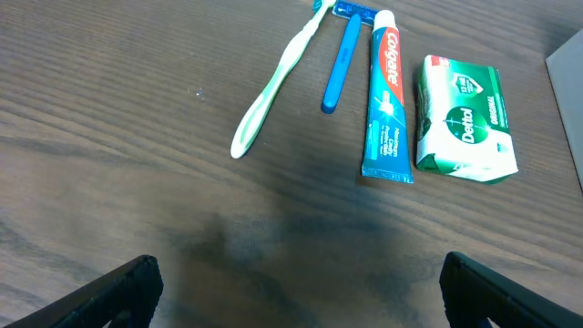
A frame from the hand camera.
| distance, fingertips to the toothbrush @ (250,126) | 11.4 cm |
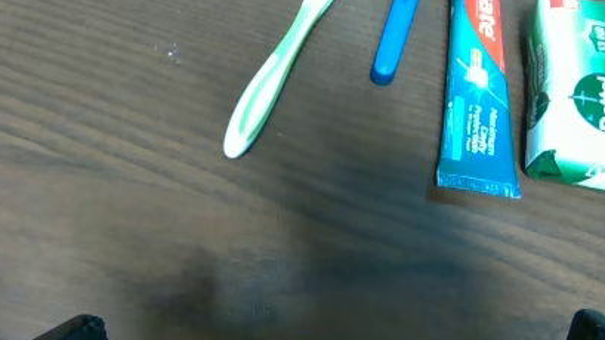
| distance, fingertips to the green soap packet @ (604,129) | 14.6 cm |
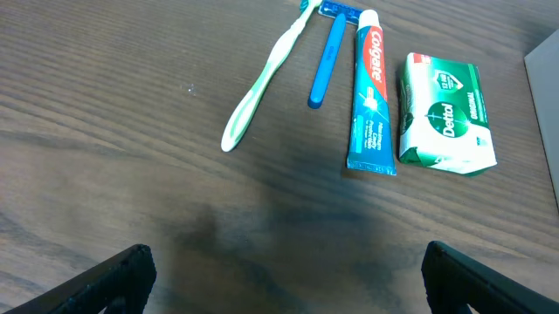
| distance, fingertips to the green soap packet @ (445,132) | 14.8 cm |
